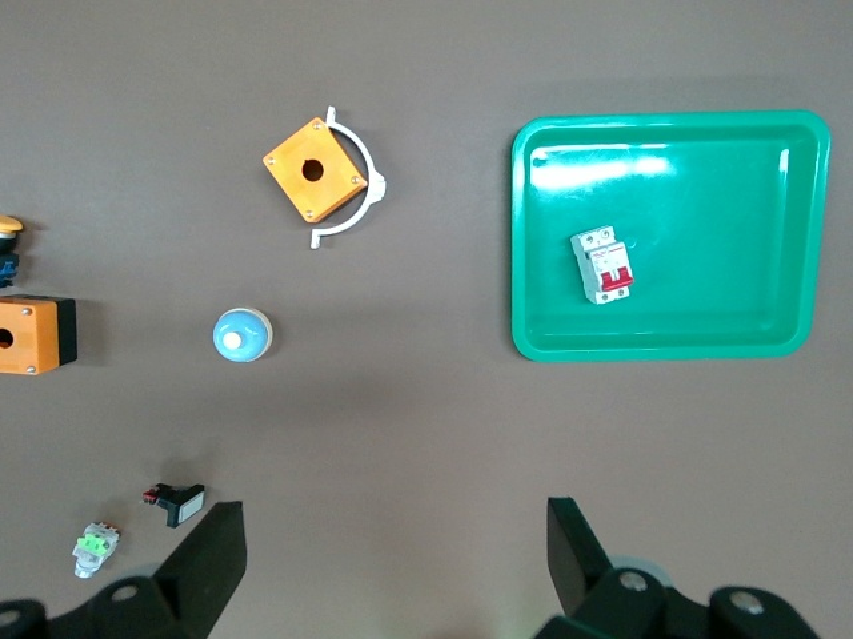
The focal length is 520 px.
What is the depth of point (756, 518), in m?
0.636
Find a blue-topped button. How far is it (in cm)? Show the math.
Position in the image: (244, 329)
Endpoints: (222, 355), (262, 314)
Size in the image = sqrt((262 - 222)**2 + (355 - 314)**2) = 57 px
True size ~ 6.3 cm
Distance from the camera = focal length * true size / size in the image = 520 * 6.3 / 57 = 57.5 cm
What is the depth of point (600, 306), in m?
0.593
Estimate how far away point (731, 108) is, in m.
0.552
